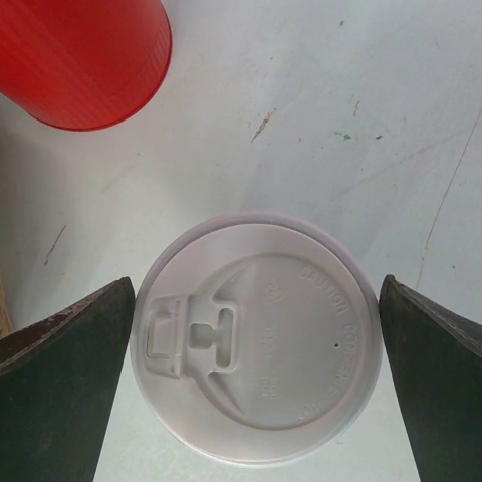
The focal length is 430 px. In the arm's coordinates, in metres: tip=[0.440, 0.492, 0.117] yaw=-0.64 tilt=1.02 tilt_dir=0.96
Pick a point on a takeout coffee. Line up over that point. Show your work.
Takeout coffee: at (257, 336)
Where the gripper would land: (255, 290)
Offset right in the picture ≈ 0.001 m
Offset up in the picture ≈ -0.016 m
Picture right, in the arm's axes = (cos(yaw), sin(yaw)) = (cos(-0.64), sin(-0.64)) = (0.802, -0.597)
Picture up, in the arm's axes = (-sin(yaw), cos(yaw)) = (0.597, 0.802)
Move = offset right × picture right + offset up × picture up = 0.001 × (0.802, -0.597) + (-0.016) × (0.597, 0.802) = (-0.009, -0.013) m
Target = tip + move = (0.440, 0.492) + (-0.009, -0.013) = (0.431, 0.479) m
Distance to move = √((-0.009)² + (-0.013)²) = 0.016 m
Lined up to begin with (within 0.02 m)? 0.016 < 0.02, so yes
